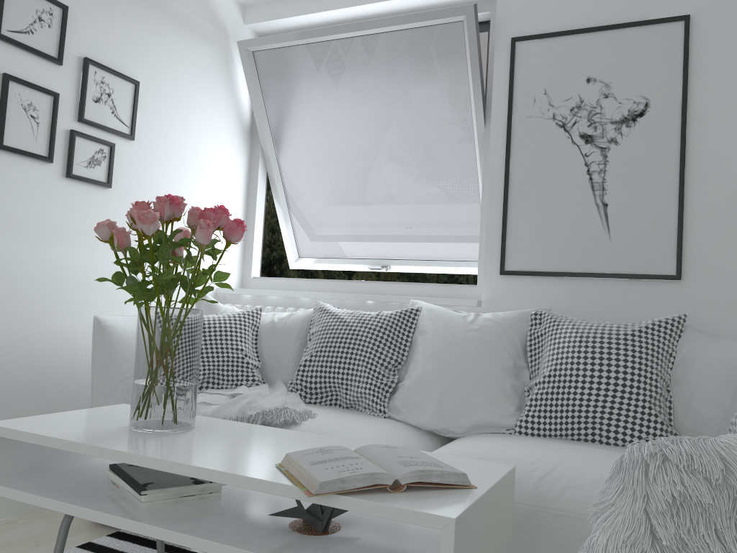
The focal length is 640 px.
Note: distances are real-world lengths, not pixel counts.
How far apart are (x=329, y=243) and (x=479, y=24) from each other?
4.73 ft

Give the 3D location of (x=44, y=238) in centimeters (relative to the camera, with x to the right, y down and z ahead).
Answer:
(-125, -15, 247)

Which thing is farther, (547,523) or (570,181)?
(570,181)

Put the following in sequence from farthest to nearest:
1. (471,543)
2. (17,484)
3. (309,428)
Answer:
(309,428), (17,484), (471,543)

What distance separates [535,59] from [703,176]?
0.87 m

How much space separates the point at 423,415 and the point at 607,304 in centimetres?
94

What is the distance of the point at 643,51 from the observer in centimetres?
264

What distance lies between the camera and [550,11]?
2.82 meters

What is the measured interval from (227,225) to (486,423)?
1.15m

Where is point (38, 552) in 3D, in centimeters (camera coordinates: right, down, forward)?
(-107, 89, 206)

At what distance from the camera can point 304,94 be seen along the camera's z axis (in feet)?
11.2

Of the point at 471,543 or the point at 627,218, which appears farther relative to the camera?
the point at 627,218

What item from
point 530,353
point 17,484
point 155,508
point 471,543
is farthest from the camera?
point 530,353

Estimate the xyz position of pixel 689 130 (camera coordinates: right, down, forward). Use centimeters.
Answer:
(128, -58, 255)

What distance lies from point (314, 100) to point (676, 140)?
178cm

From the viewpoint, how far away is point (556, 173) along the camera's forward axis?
2749 millimetres

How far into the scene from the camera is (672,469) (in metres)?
0.92

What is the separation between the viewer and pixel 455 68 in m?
3.02

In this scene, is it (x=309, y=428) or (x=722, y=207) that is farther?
(x=722, y=207)

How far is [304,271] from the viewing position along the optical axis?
8364mm

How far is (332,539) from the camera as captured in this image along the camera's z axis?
1.30 meters

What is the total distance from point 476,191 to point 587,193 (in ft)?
2.23

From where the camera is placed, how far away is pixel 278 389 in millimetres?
2594
